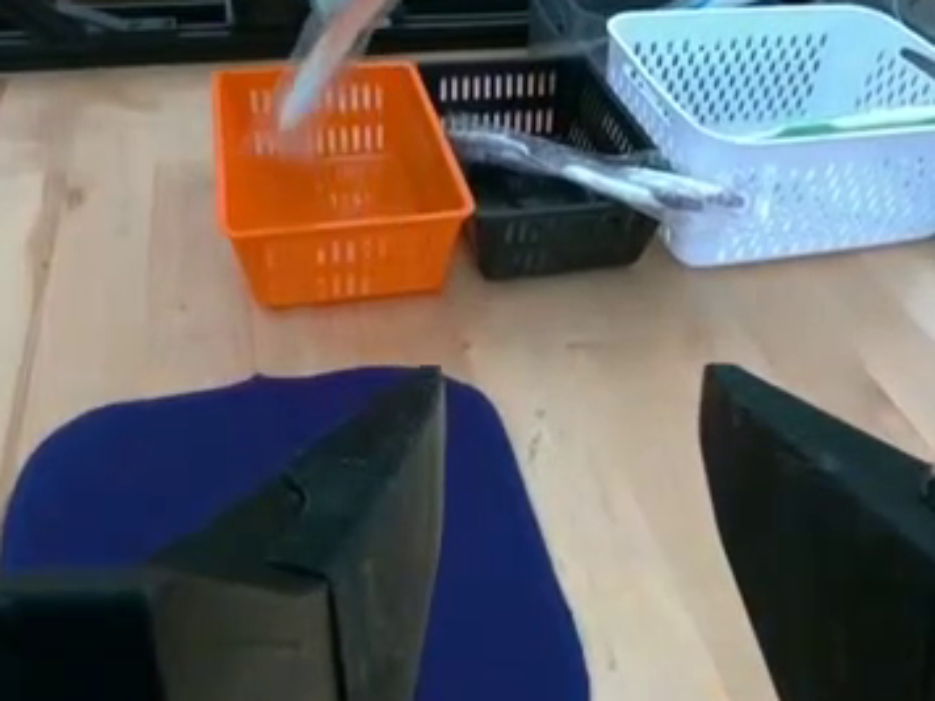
Fingertips: closer than 56 cm to the black basket at column 550, row 227?
Answer: Yes
Fingertips to the orange slotted basket at column 340, row 195, what's the distance? Report lengths in cm. Tell me briefly.
Answer: My estimate: 38.7 cm.
